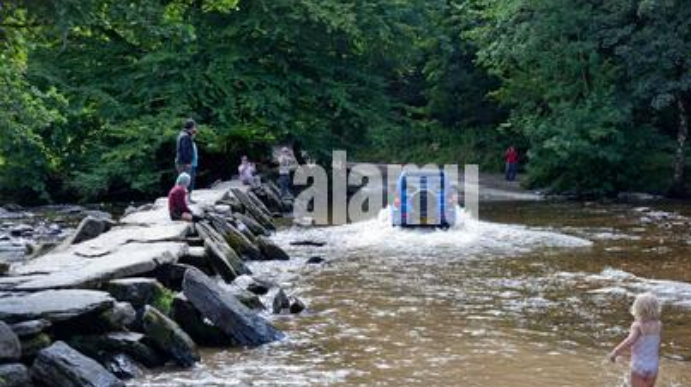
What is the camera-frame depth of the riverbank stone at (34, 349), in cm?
991.4
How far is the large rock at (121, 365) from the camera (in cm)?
1078.1
